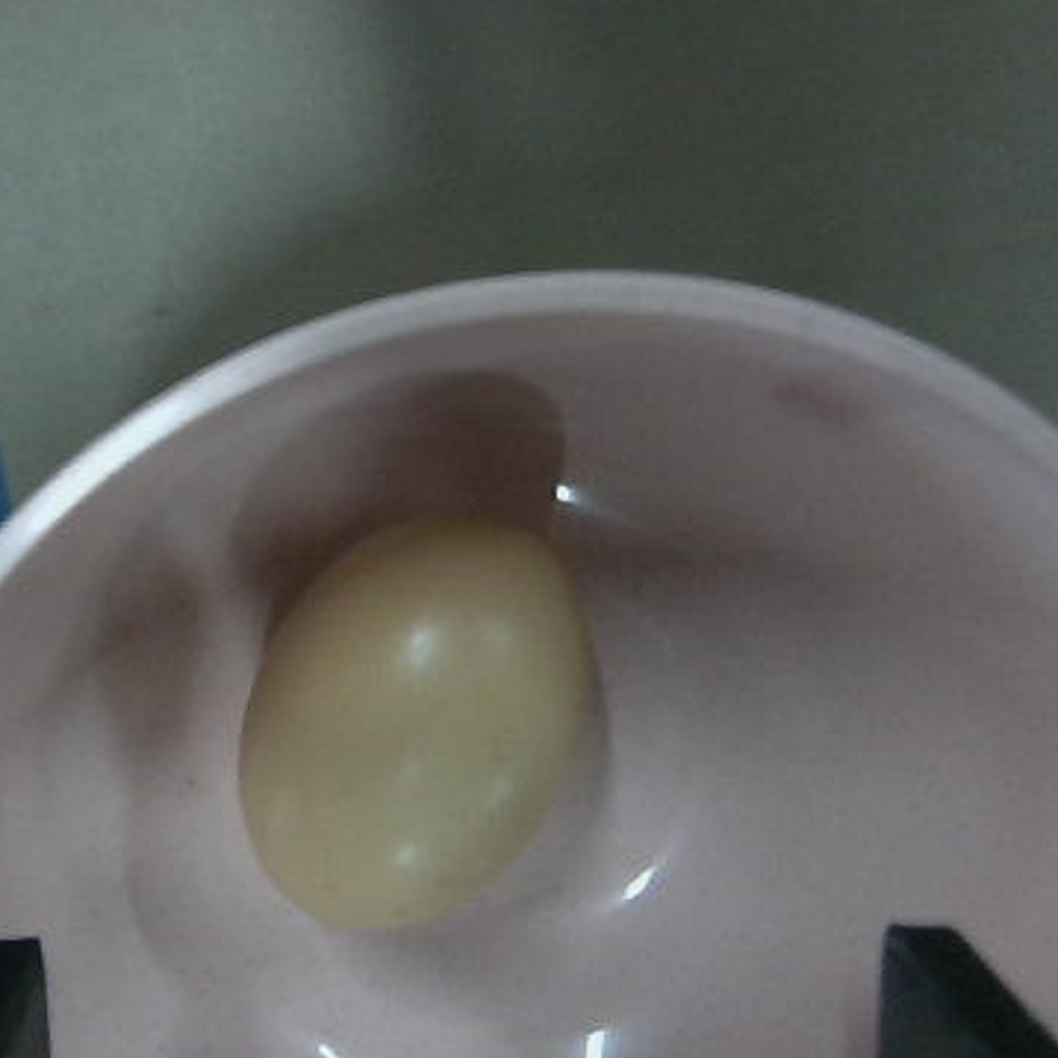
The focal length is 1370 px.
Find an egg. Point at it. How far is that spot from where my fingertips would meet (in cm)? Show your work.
Where the fingertips would meet: pixel (453, 969), depth ≈ 16.0 cm
Egg: pixel (419, 702), depth ≈ 16.5 cm
Forward = object depth − fingertip depth = 16.5 − 16.0 = 0.5 cm
Right of the fingertips ≈ -0.4 cm
Down from the fingertips ≈ -3.0 cm
Total distance = √(forward² + right² + down²) = √(0.5² + (-0.4)² + (-3.0)²) = 3.1 cm
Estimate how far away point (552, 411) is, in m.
0.179
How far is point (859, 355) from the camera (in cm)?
12.6
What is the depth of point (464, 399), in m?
0.178
